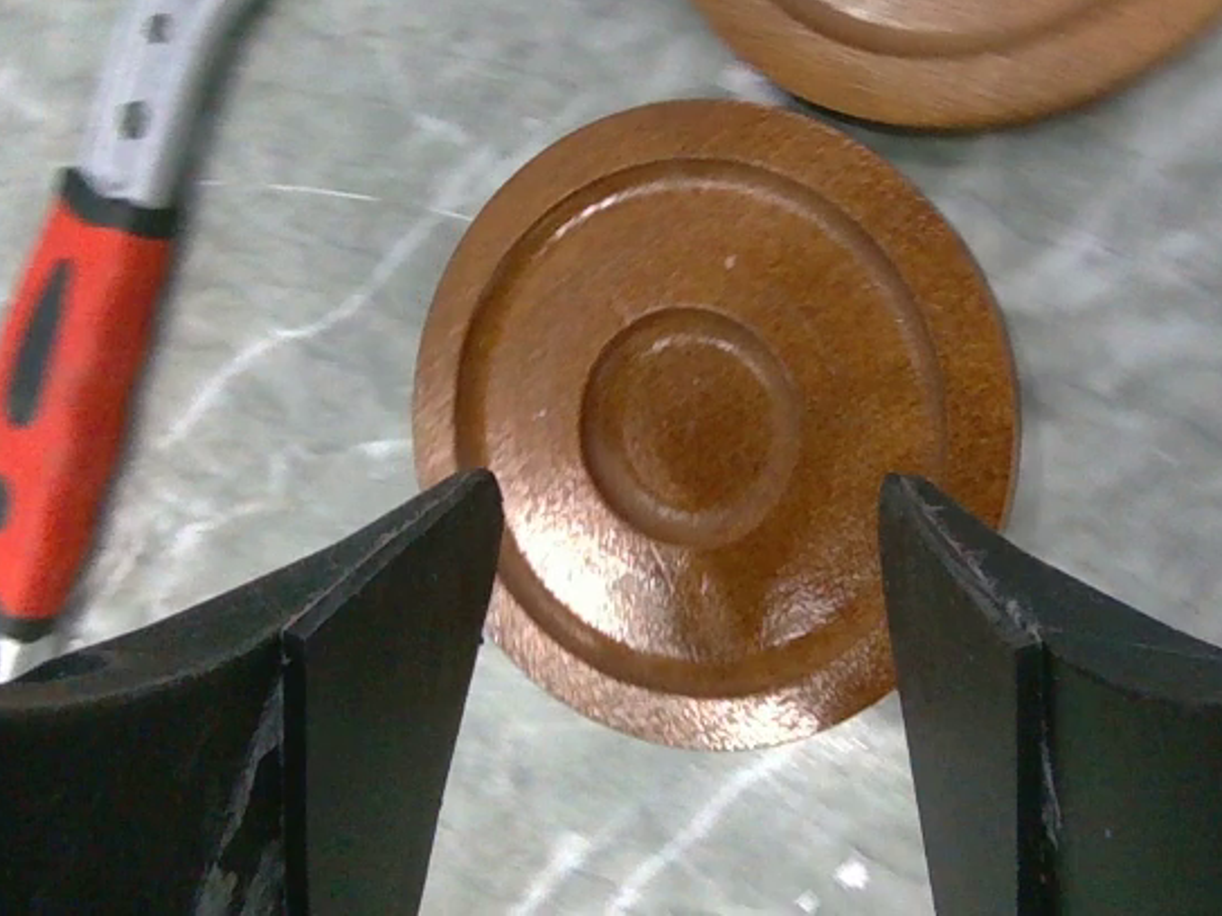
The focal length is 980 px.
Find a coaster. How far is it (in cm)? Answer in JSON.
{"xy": [712, 347], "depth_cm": 16.4}
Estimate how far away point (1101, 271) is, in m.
0.15
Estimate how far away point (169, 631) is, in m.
0.09
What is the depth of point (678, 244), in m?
0.16
